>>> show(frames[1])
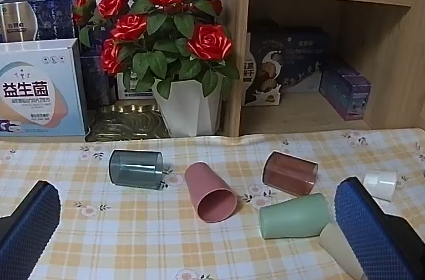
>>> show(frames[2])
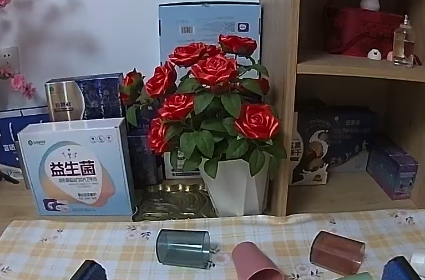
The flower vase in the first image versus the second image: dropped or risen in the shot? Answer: risen
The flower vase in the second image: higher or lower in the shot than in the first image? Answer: lower
